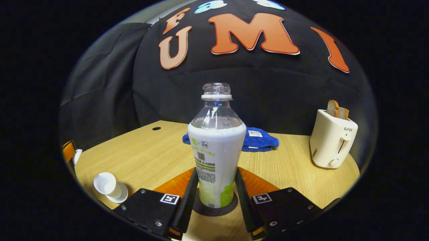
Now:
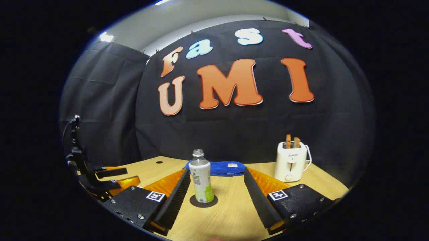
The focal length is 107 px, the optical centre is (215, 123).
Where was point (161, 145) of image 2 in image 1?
[161, 106]
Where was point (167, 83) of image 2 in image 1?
[170, 37]
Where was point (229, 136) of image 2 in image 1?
[253, 92]
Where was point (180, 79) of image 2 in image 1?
[186, 29]
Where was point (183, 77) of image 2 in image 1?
[189, 27]
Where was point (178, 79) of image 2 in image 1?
[183, 30]
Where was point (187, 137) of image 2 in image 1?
[192, 94]
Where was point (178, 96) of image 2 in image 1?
[182, 45]
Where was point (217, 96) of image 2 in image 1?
[236, 40]
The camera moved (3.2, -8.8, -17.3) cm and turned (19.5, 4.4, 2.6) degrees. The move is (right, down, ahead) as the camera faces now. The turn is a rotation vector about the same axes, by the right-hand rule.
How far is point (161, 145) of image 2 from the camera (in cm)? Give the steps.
Match in image 1: (161, 106)
Lens distortion: too large to triangulate
Estimated depth ≈ 77.2 cm
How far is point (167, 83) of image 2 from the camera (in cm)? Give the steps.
Match in image 1: (170, 37)
Lens distortion: too large to triangulate
Estimated depth ≈ 75.4 cm
